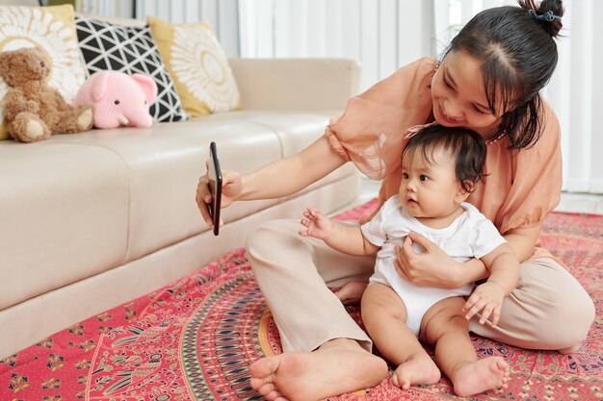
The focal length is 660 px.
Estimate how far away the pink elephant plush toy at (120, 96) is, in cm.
202.1
